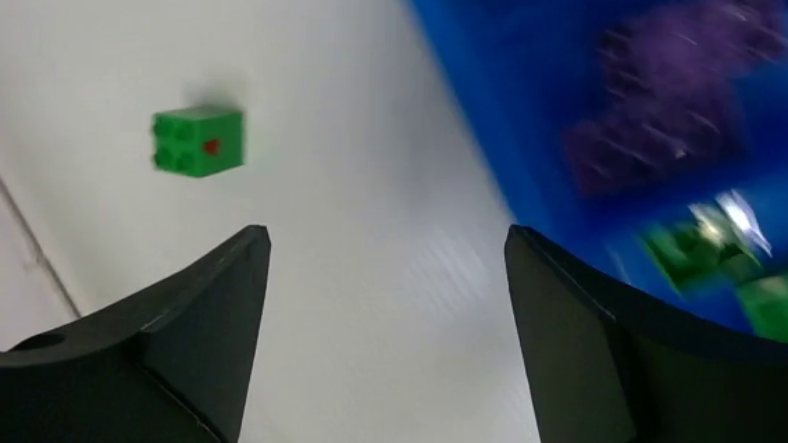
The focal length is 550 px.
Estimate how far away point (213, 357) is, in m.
0.103
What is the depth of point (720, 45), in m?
0.198
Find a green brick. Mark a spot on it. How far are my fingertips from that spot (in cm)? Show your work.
Where the fingertips would meet: pixel (386, 240), depth ≈ 14.9 cm
Green brick: pixel (199, 140), depth ≈ 28.4 cm
Forward = object depth - fingertip depth = 28.4 - 14.9 = 13.5 cm
Right of the fingertips ≈ -10.0 cm
Down from the fingertips ≈ -3.2 cm
Distance = √(forward² + right² + down²) = √(13.5² + (-10.0)² + (-3.2)²) = 17.1 cm
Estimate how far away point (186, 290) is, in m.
0.098
